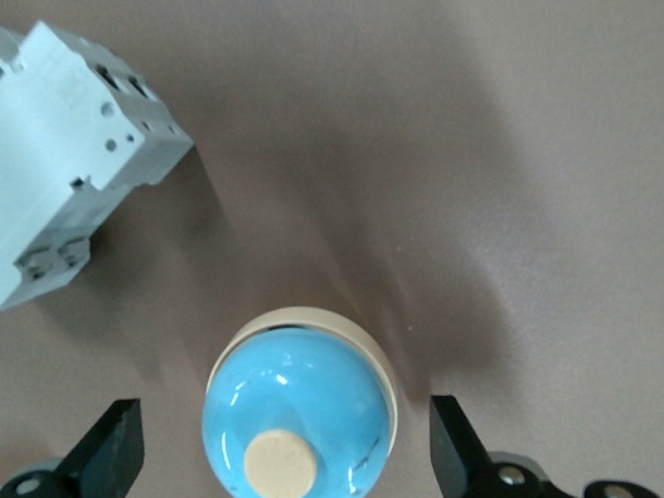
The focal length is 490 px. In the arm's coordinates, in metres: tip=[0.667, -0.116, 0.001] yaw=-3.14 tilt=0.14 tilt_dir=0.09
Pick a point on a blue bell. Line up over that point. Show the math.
Blue bell: pixel (296, 421)
Where the gripper would land: (285, 405)
Error right in the picture ≈ 0.010 m
Error up in the picture ≈ 0.011 m (measured in the arm's xy plane; from this camera angle, the point appears below the landing spot)
Picture right, in the arm's axes = (cos(yaw), sin(yaw)) = (cos(-3.14), sin(-3.14)) = (-1.000, -0.002)
Picture up, in the arm's axes = (-sin(yaw), cos(yaw)) = (0.002, -1.000)
Move = error right × picture right + error up × picture up = 0.010 × (-1.000, -0.002) + 0.011 × (0.002, -1.000) = (-0.010, -0.011) m
Target = tip + move = (0.667, -0.116) + (-0.010, -0.011) = (0.657, -0.127) m
Distance to move = √((-0.010)² + (-0.011)²) = 0.015 m
Lined up before moving (within 0.02 m)? 0.015 < 0.02, so yes
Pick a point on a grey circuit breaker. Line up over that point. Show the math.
Grey circuit breaker: pixel (27, 162)
Where the gripper would land: (285, 405)
Error right in the picture ≈ -0.065 m
Error up in the picture ≈ 0.081 m
Picture right, in the arm's axes = (cos(yaw), sin(yaw)) = (cos(-3.14), sin(-3.14)) = (-1.000, -0.002)
Picture up, in the arm's axes = (-sin(yaw), cos(yaw)) = (0.002, -1.000)
Move = error right × picture right + error up × picture up = -0.065 × (-1.000, -0.002) + 0.081 × (0.002, -1.000) = (0.065, -0.081) m
Target = tip + move = (0.667, -0.116) + (0.065, -0.081) = (0.732, -0.197) m
Distance to move = √(0.065² + (-0.081)²) = 0.104 m
Lined up before moving (within 0.02 m)? 0.104 ≥ 0.02, so no
